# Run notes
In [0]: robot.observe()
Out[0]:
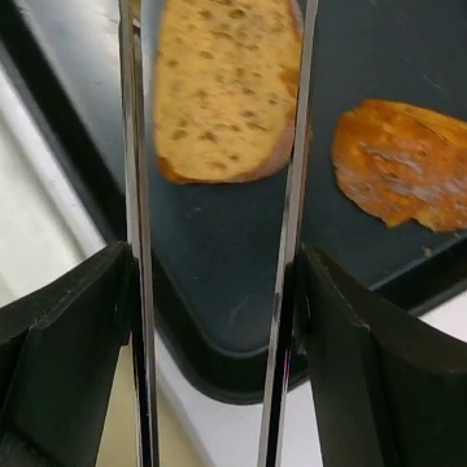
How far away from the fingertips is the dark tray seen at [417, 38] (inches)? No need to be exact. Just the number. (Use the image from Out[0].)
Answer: 7
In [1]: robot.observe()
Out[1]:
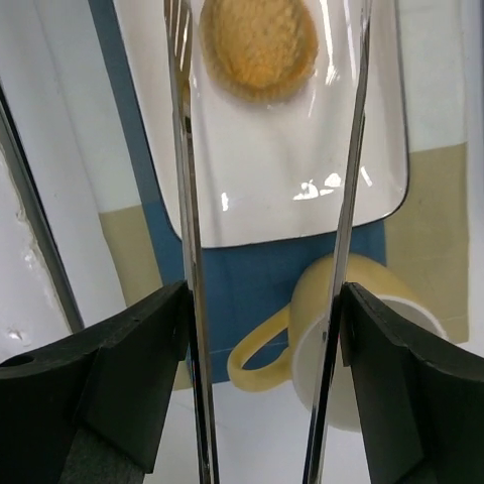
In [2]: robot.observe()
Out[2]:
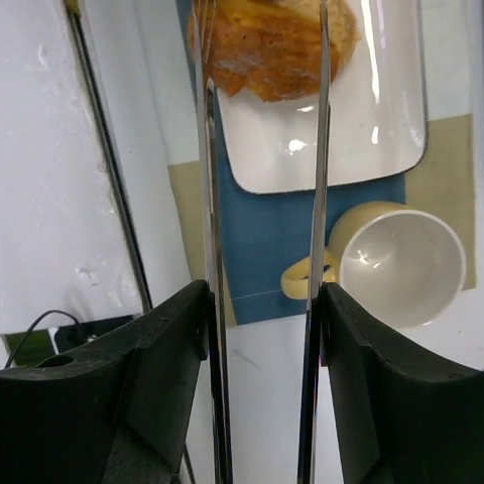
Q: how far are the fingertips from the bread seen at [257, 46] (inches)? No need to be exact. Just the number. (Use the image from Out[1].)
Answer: 5
